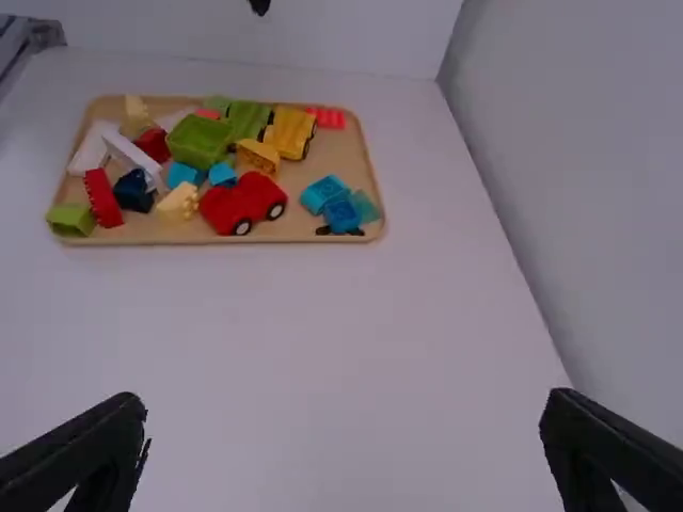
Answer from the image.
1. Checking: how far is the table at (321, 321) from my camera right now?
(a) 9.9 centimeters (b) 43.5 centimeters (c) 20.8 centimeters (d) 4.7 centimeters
(b)
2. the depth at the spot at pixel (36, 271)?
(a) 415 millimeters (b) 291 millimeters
(a)
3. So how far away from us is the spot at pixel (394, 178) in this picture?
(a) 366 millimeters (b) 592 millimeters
(b)
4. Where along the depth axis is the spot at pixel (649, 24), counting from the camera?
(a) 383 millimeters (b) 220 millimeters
(a)
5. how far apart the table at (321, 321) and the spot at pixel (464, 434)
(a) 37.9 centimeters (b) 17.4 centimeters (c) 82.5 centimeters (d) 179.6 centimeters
(b)
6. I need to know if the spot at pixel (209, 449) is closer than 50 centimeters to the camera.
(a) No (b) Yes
(b)
